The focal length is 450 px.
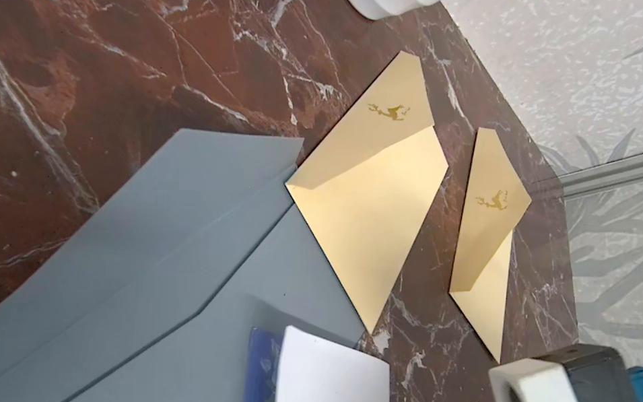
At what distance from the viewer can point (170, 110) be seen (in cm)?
21.2

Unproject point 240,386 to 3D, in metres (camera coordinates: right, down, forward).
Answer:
(-0.039, 0.082, 0.203)

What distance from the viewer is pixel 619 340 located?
0.766m

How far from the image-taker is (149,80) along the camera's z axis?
20.7cm

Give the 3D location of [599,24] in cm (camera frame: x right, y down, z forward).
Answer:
(32.7, -19.1, 62.6)

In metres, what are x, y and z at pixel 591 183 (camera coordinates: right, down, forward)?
(0.459, -0.020, 0.865)

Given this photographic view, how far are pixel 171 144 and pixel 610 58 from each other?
654 mm

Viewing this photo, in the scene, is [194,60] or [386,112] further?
[386,112]

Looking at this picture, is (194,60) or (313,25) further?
(313,25)

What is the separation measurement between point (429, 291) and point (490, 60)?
40.2cm

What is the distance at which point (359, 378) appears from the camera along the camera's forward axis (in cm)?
27.3

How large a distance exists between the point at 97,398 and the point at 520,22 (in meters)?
0.626

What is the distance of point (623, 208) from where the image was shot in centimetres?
84.0

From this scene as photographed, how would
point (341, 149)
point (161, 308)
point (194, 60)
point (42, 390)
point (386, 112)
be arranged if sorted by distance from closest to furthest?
1. point (42, 390)
2. point (161, 308)
3. point (194, 60)
4. point (341, 149)
5. point (386, 112)

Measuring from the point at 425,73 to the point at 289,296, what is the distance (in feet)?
0.981

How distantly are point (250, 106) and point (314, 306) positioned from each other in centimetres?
11.1

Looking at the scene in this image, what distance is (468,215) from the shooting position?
467 millimetres

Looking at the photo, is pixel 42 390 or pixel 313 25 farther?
pixel 313 25

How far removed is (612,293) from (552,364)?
0.714 m

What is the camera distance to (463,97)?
0.543 m

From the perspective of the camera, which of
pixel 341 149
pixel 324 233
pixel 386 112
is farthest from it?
pixel 386 112

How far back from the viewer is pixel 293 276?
25.1cm

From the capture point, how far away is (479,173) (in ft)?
1.656
